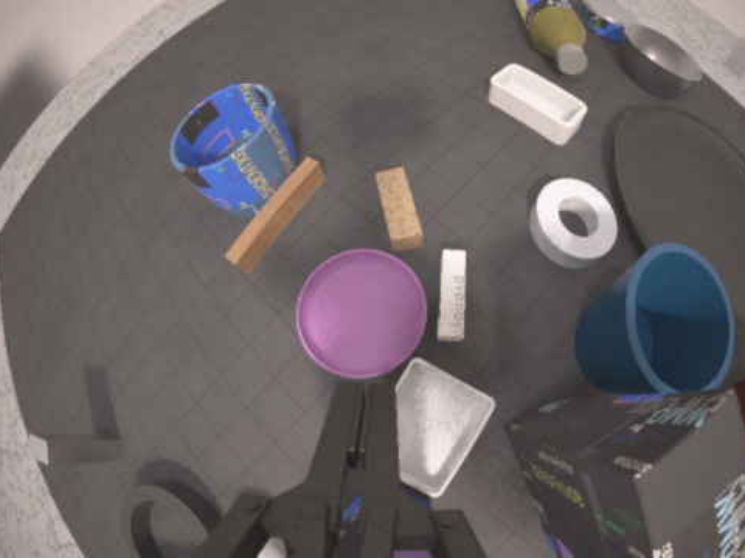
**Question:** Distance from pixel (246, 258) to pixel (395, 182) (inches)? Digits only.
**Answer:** 4.6

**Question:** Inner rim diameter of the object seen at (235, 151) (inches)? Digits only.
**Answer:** 3.0

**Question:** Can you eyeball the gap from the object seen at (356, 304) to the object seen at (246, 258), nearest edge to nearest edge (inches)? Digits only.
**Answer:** 1.9

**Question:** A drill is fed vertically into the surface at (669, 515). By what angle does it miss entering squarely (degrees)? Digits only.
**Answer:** 0

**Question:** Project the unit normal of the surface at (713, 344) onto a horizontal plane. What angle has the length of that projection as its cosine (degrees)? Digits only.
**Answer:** 4

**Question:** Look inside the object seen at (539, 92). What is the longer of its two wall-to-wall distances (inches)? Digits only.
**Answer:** 2.9

